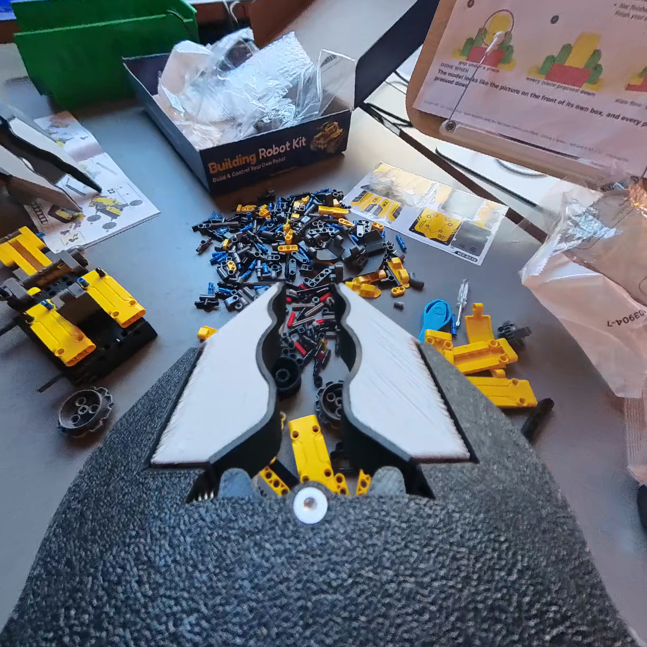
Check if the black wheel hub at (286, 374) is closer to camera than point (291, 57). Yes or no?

yes

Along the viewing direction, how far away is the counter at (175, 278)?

That's 31.3 centimeters.

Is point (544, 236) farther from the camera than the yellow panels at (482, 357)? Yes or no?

yes

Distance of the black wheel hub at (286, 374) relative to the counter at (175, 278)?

Straight line: 17.2 centimeters.

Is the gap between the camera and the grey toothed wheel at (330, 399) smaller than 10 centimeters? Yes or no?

no

